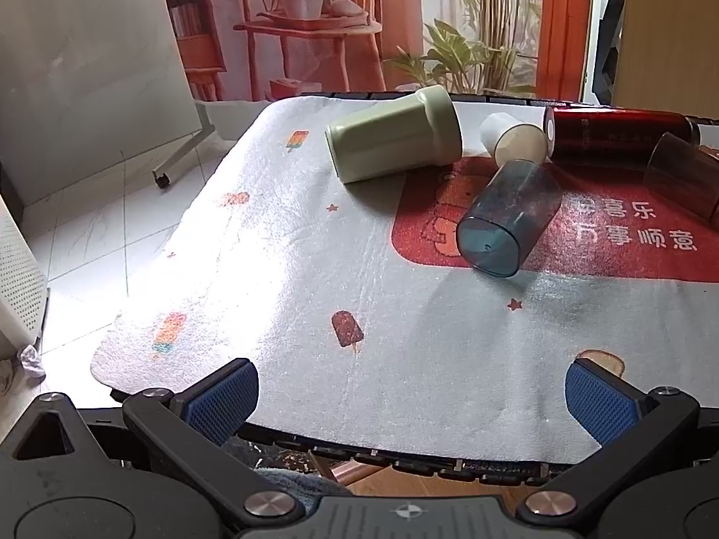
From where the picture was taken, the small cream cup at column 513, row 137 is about 0.476 meters away.
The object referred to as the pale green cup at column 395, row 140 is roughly 0.132 meters long.
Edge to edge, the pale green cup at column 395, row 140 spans 0.078 meters.
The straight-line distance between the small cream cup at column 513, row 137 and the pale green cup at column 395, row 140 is 0.121 meters.
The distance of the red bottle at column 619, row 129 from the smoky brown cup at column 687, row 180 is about 0.102 meters.
